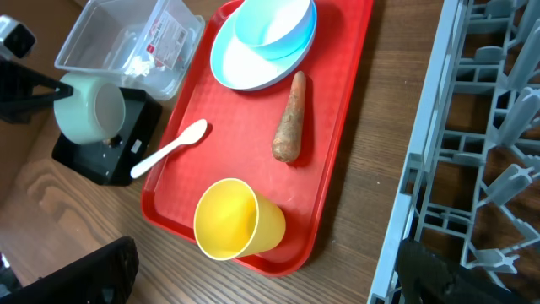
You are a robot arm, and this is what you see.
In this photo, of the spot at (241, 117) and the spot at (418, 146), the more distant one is the spot at (241, 117).
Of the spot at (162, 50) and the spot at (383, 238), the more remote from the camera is the spot at (162, 50).
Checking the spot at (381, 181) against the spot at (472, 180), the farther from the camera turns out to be the spot at (381, 181).
